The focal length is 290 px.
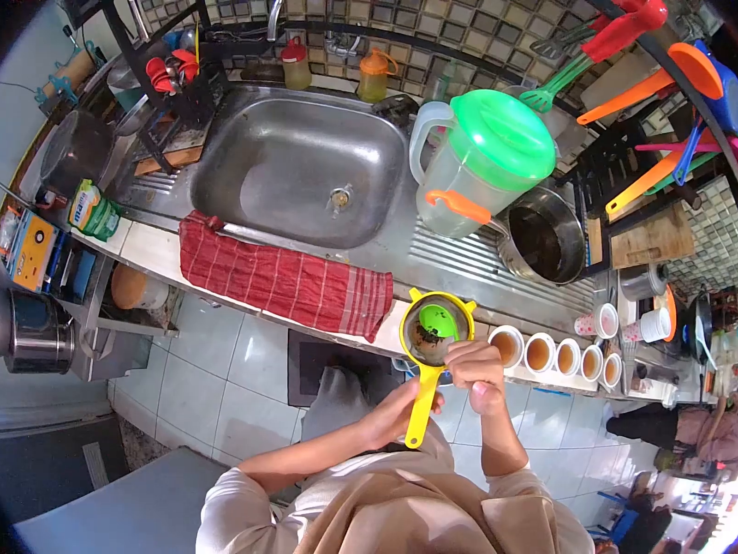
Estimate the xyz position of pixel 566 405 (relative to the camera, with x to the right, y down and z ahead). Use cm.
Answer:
(120.3, 78.3, 129.3)

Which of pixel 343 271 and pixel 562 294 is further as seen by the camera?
pixel 562 294

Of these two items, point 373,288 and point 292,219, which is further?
point 292,219

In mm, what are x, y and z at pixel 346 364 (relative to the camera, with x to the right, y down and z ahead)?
(-101, 380, 1196)

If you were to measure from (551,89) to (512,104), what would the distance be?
0.066m

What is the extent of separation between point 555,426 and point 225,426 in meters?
1.893

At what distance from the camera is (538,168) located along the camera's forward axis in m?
0.312

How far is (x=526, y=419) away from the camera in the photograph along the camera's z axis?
129.8 cm

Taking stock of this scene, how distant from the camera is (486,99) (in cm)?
29.7

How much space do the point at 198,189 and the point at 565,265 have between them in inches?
32.45

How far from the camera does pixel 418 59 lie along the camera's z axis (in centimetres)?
50.2

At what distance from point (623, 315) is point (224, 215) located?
1.071 m

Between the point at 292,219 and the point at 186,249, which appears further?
the point at 292,219

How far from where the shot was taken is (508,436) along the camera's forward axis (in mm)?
295

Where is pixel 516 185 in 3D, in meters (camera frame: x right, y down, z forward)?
(0.195, -0.123, 0.327)

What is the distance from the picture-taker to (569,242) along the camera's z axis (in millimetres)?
500

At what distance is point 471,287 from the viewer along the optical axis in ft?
1.701

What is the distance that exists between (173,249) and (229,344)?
97.1 cm

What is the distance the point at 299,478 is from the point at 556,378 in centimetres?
51.9

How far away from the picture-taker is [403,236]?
527mm

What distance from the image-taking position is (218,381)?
121.7 cm
